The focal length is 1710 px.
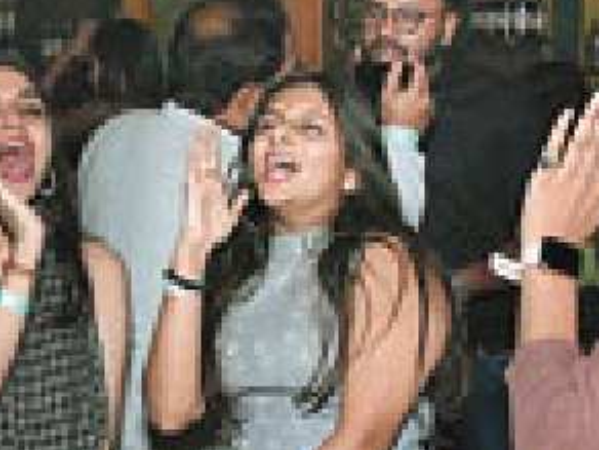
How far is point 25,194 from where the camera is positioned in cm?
274

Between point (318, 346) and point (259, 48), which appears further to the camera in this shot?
point (259, 48)

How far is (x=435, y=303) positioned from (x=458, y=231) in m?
1.47

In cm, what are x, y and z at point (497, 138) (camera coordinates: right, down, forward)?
(44, -19, 397)

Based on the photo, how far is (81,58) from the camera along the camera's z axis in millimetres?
4042

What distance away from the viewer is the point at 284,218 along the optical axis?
2622mm

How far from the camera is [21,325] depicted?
8.56 feet

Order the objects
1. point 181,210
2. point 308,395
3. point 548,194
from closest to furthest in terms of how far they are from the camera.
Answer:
point 548,194 < point 308,395 < point 181,210

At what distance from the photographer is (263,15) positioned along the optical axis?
338cm

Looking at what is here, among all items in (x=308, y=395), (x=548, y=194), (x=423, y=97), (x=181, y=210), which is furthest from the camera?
(x=423, y=97)

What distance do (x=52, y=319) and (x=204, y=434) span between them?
0.30m

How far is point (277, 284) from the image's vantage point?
2.57m

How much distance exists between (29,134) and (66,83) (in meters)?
1.34

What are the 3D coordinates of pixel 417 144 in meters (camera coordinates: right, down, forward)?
(0.26, -0.18, 3.92)

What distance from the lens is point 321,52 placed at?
7.78 meters

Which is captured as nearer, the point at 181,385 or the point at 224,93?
the point at 181,385

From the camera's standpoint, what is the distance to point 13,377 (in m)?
2.64

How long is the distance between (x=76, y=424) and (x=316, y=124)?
61 cm

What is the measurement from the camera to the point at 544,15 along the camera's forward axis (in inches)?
389

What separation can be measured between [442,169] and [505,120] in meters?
0.18

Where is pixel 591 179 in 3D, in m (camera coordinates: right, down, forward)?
(0.33, -0.05, 2.04)

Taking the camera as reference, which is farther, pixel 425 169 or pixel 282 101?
pixel 425 169

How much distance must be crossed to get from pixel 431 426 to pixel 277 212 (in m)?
0.39
